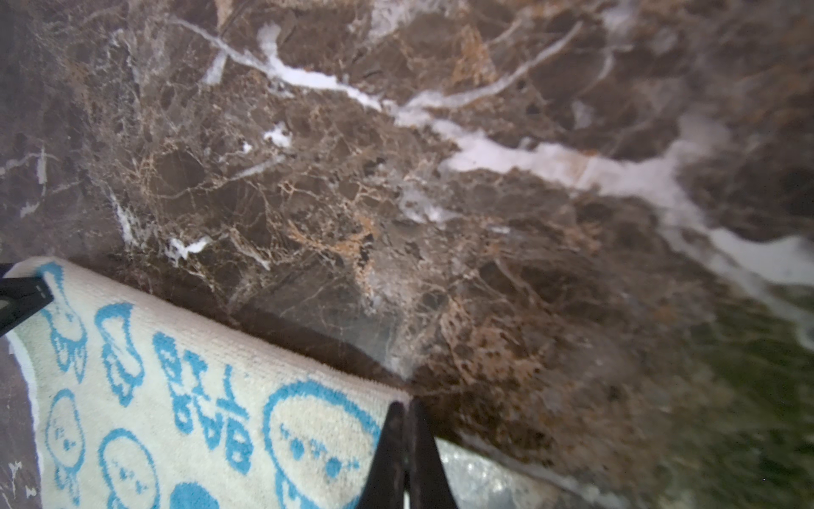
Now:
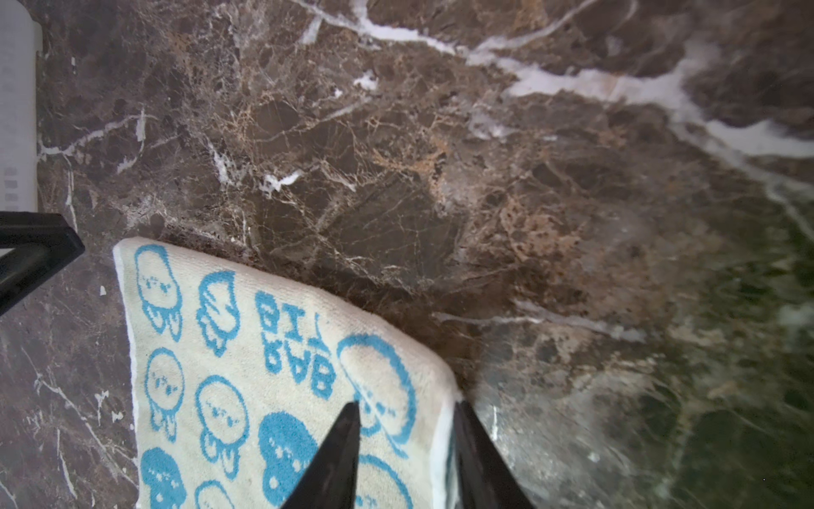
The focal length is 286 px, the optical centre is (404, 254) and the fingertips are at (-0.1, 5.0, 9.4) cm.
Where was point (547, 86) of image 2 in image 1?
[496, 161]
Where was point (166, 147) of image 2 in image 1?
[68, 193]
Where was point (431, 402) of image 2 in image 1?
out of view
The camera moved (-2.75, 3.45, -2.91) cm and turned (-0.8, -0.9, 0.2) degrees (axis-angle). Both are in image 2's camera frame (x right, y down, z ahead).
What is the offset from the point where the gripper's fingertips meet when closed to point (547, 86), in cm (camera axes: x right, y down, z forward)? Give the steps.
Same point in image 1: (496, 161)
Lens distortion: small, but non-square pixels can throw off triangulation
Estimated depth ~ 11.0 cm
Right of the camera ~ 5.5 cm
Down from the camera ~ -6.1 cm
Offset = (right, down, depth) - fingertips = (5.5, -6.1, 11.0) - (-0.1, 5.0, 9.4) = (5.6, -11.1, 1.6) cm
Between the fingers? no
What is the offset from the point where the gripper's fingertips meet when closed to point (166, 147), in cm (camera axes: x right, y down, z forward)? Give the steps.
Same point in image 1: (68, 193)
Lens distortion: small
Without the rotation = (68, 193) rotated by (0.8, 0.9, -0.2) degrees = (77, 191)
Parallax in x = 77 - 166 = -89 px
Pixels from centre = 77 - 404 = -327 px
Depth = (focal length * move right - pixels from centre * move ahead) / parallax = (286 * (-2.75) - (-327) * (-2.91)) / (-89) = (-786.5 - 951.57) / (-89) = -1738.07 / (-89) = 19.5 cm
Right of the camera ~ -16.3 cm
Down from the camera ~ -6.9 cm
Offset = (right, down, depth) - fingertips = (-16.3, -6.9, 19.5) - (-0.1, 5.0, 9.4) = (-16.2, -11.9, 10.1) cm
Between the fingers? no
